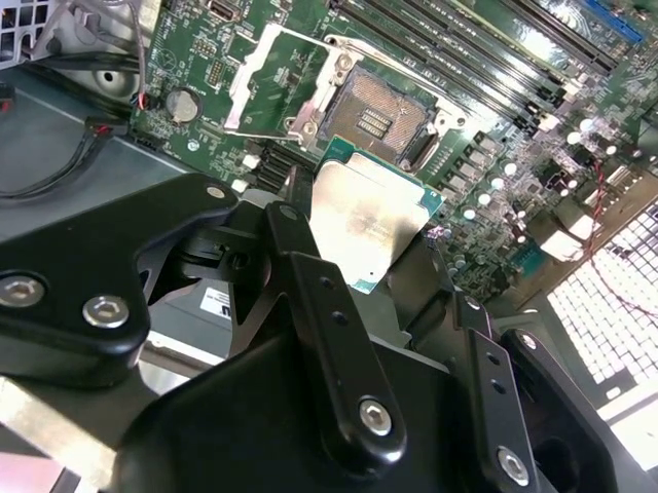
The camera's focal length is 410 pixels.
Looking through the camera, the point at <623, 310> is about 0.230 metres away.
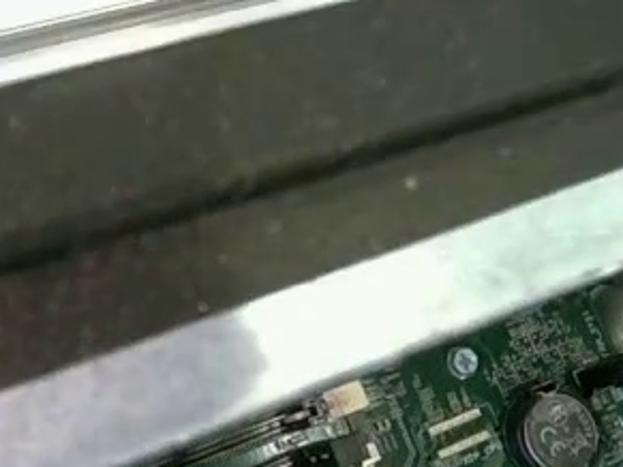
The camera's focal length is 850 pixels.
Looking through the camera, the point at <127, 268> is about 0.039 metres away.
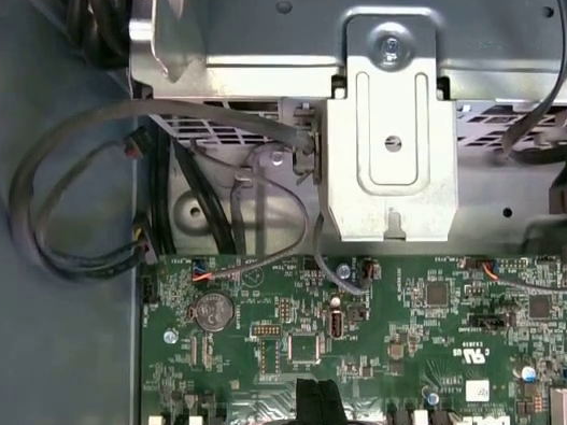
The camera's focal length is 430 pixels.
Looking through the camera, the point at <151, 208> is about 0.246 metres away.
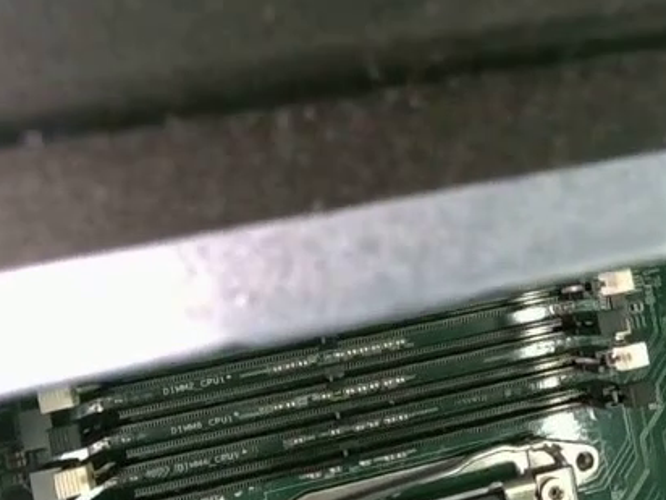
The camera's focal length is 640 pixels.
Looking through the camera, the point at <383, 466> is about 0.171 metres away.
